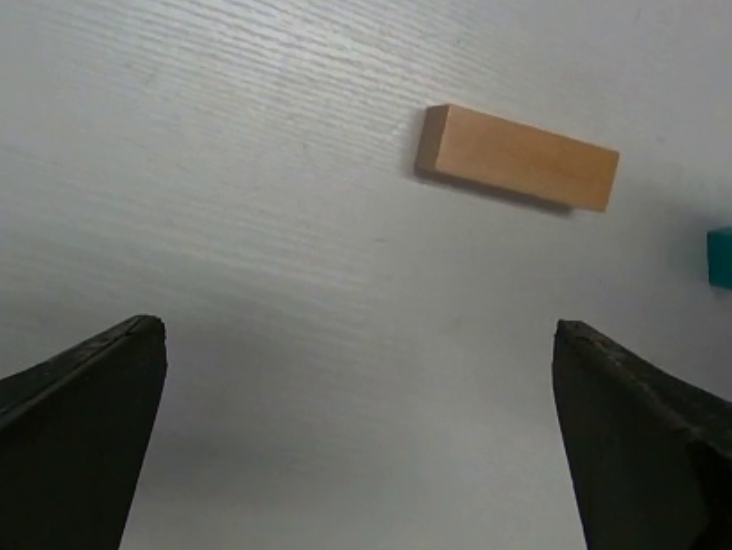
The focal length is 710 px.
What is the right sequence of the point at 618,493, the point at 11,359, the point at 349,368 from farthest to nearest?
the point at 349,368 → the point at 11,359 → the point at 618,493

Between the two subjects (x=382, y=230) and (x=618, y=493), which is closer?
(x=618, y=493)

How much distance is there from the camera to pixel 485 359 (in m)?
0.30

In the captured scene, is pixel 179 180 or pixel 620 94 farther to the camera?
pixel 620 94

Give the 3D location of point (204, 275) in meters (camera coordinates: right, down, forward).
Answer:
(-0.061, 0.000, 0.268)

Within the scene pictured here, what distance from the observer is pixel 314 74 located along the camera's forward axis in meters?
0.27

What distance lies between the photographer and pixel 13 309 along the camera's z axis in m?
0.25

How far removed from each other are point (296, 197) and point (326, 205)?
1.2 centimetres

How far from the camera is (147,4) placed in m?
0.25

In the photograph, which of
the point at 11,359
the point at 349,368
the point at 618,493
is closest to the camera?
the point at 618,493

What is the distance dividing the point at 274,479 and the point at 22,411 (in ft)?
0.67

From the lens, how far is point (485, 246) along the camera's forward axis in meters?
0.29

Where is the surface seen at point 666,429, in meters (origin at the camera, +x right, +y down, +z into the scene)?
(0.038, 0.019, 0.087)

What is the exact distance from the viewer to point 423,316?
29.2 centimetres

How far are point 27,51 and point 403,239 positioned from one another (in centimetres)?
15.2

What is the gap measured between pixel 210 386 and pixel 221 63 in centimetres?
12.2

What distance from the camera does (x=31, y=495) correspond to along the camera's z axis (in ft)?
0.32

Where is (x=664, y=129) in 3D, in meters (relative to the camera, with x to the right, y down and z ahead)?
(0.132, -0.064, 0.305)

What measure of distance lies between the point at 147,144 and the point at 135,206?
0.02 m

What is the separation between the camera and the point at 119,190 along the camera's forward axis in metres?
0.26

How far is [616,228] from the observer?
30.7cm

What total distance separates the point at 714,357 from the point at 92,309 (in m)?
0.28
